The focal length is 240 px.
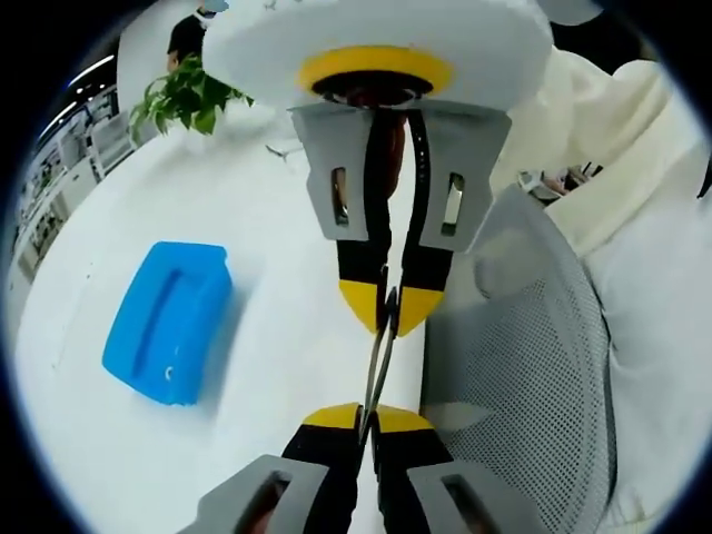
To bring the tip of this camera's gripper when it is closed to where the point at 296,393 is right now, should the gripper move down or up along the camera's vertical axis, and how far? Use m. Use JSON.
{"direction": "down", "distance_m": 0.038}

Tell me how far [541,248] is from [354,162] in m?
0.232

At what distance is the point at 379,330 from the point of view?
0.448 feet

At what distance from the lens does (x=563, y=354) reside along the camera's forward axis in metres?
0.154

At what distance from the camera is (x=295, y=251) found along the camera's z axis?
288 millimetres

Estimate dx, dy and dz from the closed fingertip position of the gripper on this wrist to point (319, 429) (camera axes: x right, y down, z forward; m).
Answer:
(-0.022, -0.007, -0.041)

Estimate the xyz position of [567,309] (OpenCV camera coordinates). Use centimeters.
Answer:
(19.0, 1.9, 16.7)

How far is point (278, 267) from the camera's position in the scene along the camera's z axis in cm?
27.0

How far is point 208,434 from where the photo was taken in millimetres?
152

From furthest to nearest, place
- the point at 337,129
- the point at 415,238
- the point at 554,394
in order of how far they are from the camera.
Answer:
the point at 554,394 → the point at 415,238 → the point at 337,129

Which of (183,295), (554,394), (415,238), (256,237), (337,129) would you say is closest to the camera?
(337,129)

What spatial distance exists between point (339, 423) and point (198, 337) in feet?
0.583

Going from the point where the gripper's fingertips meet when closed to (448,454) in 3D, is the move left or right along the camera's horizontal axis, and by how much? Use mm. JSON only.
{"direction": "right", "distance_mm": 22}

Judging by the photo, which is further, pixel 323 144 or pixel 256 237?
pixel 256 237

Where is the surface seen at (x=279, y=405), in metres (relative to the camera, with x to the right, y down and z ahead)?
(-0.084, 0.106, 0.187)

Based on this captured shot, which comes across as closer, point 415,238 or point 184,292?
point 415,238

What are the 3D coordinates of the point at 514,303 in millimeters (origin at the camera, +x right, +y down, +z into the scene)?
(161, 15, 228)

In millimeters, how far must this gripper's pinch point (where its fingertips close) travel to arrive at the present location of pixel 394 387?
110

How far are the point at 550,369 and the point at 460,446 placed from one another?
0.113 meters

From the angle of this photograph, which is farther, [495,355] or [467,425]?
[495,355]

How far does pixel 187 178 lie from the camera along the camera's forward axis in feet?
1.158

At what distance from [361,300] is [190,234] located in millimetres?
323

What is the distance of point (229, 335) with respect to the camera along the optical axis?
0.213 m

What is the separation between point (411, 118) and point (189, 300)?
0.938 ft

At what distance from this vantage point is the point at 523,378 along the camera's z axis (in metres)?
0.176

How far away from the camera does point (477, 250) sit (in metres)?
0.299

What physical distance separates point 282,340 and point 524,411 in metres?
0.242
